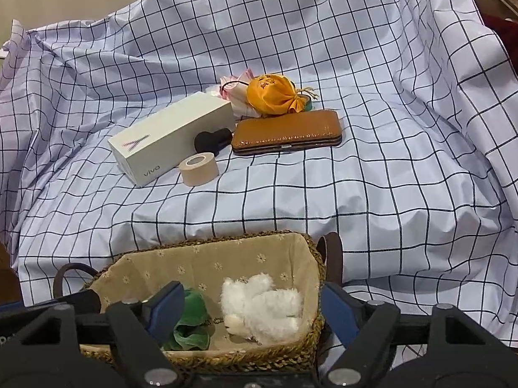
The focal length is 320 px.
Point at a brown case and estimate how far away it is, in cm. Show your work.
Location: (286, 132)
Endpoints: (232, 139), (340, 126)
Apparent size = √((340 − 232)² + (139 − 126)²) = 109 px
Actual size ≈ 15.2 cm
Depth = focal length × actual size / apparent size = 320 × 15.2 / 109 = 44.6 cm
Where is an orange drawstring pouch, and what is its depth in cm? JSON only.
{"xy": [274, 94], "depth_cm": 44.1}
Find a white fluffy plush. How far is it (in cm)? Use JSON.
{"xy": [263, 308], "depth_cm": 26.9}
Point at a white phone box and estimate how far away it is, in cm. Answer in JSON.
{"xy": [171, 136], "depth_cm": 42.0}
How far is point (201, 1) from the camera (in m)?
0.524
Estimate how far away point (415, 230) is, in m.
0.298
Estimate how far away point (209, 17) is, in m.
0.540
